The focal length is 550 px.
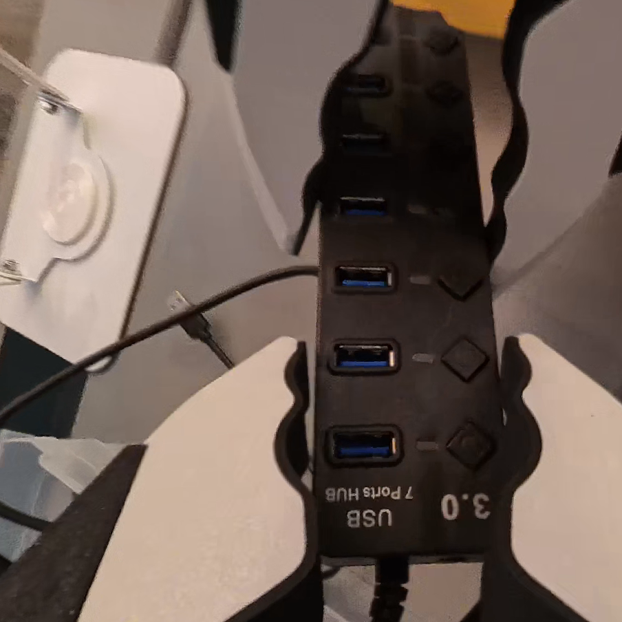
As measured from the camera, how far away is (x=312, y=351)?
336 mm

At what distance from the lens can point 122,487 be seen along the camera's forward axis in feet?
0.286

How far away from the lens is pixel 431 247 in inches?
5.75

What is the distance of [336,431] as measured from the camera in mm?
122

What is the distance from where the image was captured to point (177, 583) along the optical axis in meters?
0.070

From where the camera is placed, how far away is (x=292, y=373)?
0.114 meters

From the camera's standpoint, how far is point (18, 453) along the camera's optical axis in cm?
32.9

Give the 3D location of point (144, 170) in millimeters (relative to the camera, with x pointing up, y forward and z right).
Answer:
(93, 442, -111)

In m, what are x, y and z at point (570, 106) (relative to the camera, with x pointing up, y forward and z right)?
(0.044, 0.119, 0.058)

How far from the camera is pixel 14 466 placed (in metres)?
0.329

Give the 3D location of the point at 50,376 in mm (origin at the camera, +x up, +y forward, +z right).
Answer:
(-58, 482, -198)

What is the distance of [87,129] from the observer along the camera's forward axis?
1.596 ft
